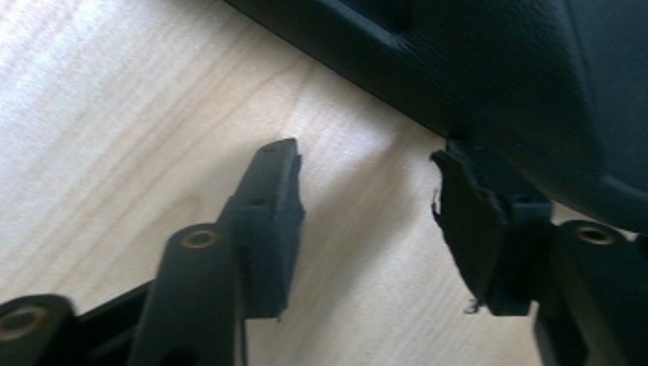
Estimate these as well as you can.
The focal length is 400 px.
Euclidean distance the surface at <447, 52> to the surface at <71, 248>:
9.7cm.
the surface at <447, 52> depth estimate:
7.5cm.
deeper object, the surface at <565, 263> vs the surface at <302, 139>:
The surface at <302, 139>.
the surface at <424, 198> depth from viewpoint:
11.8cm.
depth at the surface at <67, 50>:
9.5cm.
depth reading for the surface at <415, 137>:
11.6cm.
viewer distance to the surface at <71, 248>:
9.9cm.
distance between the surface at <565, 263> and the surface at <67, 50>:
11.3cm.
